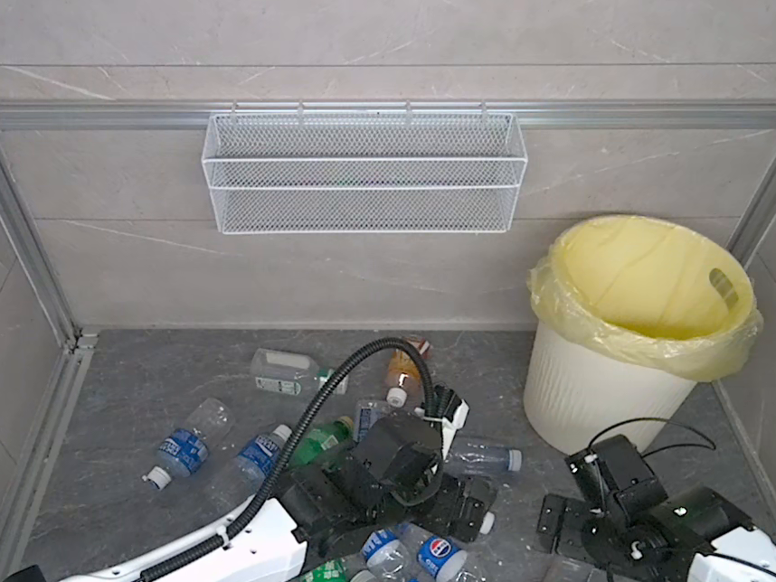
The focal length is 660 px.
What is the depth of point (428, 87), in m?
0.92
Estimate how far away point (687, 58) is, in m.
0.90
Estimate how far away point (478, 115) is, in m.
0.92
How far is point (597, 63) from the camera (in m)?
0.90
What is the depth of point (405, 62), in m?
0.89
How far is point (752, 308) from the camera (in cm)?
85.0
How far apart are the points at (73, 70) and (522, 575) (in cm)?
93.4
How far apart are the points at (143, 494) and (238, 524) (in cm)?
54.7
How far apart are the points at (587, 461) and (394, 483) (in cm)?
20.5
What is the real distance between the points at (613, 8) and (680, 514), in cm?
66.0
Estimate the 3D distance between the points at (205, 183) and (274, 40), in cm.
20.7
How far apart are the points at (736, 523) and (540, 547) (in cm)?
24.4
